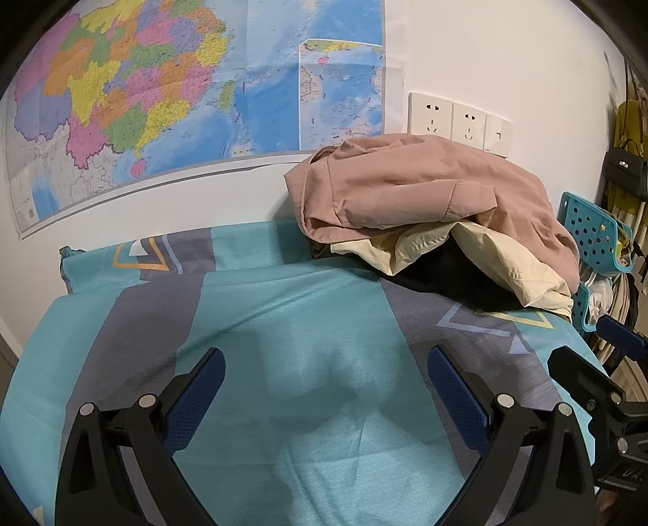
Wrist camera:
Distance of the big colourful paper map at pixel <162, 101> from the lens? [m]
0.263 m.

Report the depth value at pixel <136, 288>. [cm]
The depth is 34.4 cm.

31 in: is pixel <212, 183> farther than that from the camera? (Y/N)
N

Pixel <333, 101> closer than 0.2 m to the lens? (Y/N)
N

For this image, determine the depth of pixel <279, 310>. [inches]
11.8 in, roughly.

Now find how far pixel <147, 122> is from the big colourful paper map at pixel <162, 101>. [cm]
Straight line: 4.3 cm.

